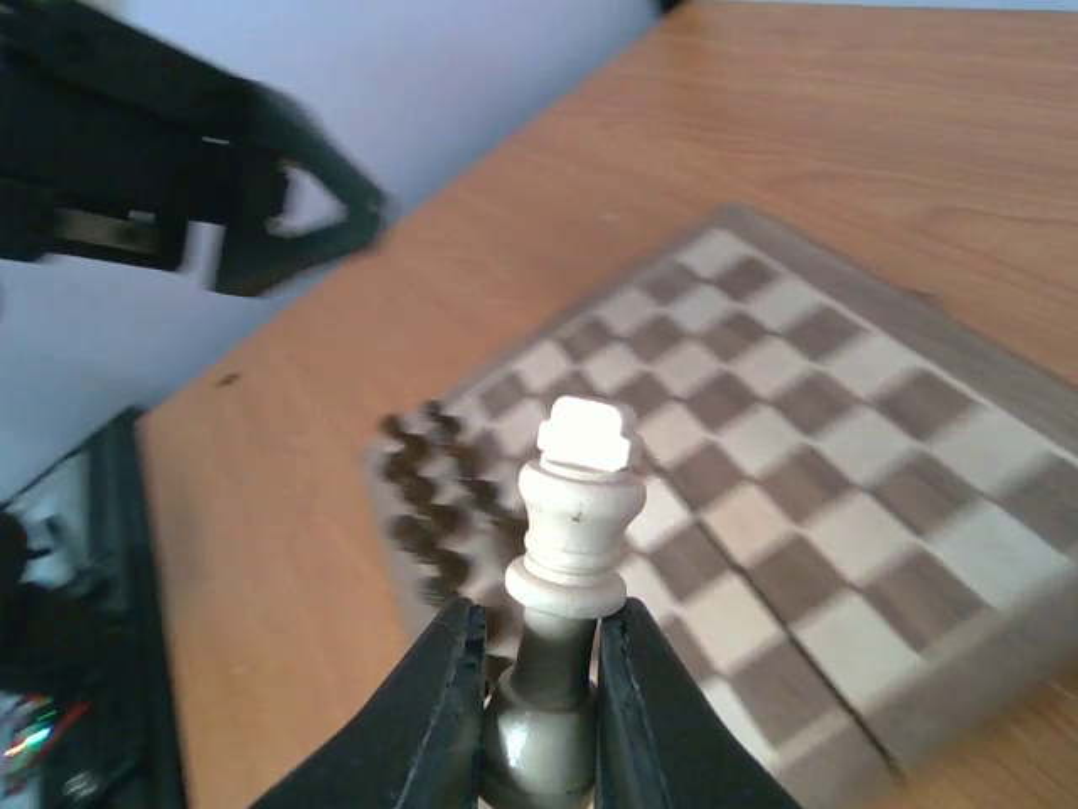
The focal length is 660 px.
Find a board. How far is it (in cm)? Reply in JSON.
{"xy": [851, 557], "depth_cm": 24.6}
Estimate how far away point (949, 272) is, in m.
0.337
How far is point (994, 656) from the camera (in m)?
0.208
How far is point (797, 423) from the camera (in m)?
0.292
